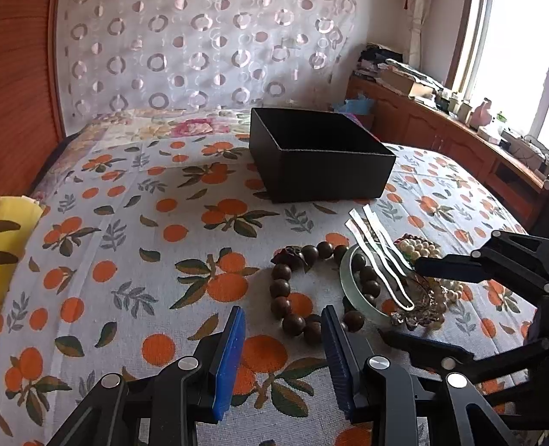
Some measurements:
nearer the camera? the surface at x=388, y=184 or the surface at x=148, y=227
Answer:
the surface at x=148, y=227
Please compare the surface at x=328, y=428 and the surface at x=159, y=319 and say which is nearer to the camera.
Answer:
the surface at x=328, y=428
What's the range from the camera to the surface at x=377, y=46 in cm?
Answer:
175.3 centimeters
